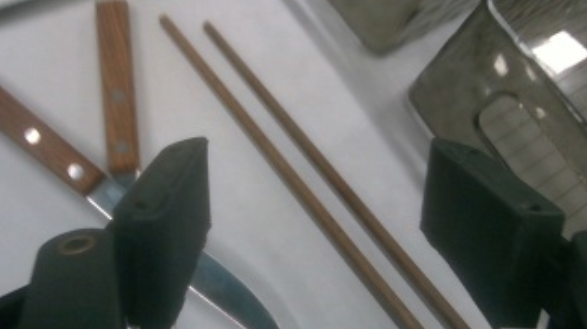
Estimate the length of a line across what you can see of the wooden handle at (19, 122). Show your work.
Real size ≈ 1.4 cm
Edge pixels: (9, 136), (28, 111)
Size in the image = √((28 − 9)² + (136 − 111)²) = 31 px
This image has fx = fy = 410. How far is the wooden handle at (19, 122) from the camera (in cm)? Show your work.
Distance = focal length × real size ÷ size in the image = 410 × 1.4 ÷ 31 = 18.5 cm
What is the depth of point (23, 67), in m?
0.204
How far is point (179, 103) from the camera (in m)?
0.207
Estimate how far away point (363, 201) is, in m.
0.199
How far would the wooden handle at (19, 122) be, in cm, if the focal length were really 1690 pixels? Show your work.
Distance = focal length × real size ÷ size in the image = 1690 × 1.4 ÷ 31 = 76.3 cm
